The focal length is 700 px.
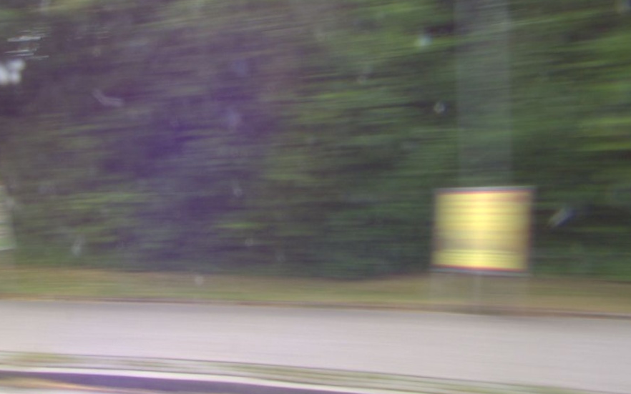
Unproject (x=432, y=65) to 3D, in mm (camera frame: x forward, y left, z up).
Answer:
(10785, -1630, 1836)

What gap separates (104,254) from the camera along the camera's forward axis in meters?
10.9

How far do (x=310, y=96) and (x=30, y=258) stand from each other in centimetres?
574

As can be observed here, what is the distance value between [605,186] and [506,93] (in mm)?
1494

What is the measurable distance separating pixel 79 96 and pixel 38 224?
272 cm

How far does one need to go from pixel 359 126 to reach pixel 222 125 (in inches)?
70.3

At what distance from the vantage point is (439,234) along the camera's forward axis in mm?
8886

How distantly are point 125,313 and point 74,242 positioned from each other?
13.2 feet

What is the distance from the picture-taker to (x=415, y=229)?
9099 millimetres

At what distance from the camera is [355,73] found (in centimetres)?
920

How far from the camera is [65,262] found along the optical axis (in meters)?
11.2

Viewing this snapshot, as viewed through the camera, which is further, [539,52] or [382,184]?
[539,52]

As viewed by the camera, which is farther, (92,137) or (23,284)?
(92,137)

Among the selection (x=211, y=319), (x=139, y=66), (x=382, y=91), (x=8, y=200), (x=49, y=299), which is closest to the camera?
(x=211, y=319)

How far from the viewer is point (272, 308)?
26.4ft

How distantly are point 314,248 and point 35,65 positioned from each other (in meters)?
6.63

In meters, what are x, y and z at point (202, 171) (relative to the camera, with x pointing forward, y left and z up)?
(9.71, 1.59, 0.35)

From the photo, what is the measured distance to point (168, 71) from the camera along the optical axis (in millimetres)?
10561

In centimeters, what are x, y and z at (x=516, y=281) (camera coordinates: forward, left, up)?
(884, -229, -96)

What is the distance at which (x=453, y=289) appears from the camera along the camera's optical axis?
845 centimetres

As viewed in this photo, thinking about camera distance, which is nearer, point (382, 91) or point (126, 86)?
point (382, 91)

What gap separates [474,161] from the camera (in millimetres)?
9165

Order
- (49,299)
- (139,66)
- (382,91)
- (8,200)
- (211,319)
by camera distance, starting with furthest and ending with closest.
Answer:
(8,200) → (139,66) → (382,91) → (49,299) → (211,319)
